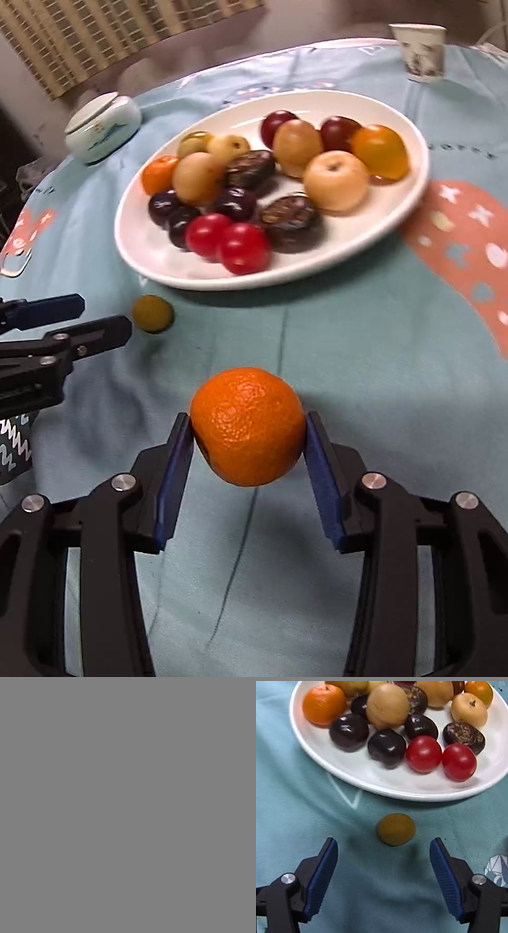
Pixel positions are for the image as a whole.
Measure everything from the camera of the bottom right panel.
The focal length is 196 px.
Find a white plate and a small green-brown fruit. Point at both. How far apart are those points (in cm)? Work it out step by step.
White plate: at (351, 776), depth: about 13.4 cm
Small green-brown fruit: at (396, 833), depth: about 13.7 cm
Gap in the image plane: about 5.0 cm
Depth gap = 13.7 - 13.4 = 0.3 cm
Straight-line distance = sqrt(gap in the image plane^2 + depth gap^2) = sqrt(5.0^2 + 0.3^2) = 5.0 cm
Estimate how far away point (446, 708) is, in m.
0.214
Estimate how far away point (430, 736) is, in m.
0.169
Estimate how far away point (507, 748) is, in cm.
17.1
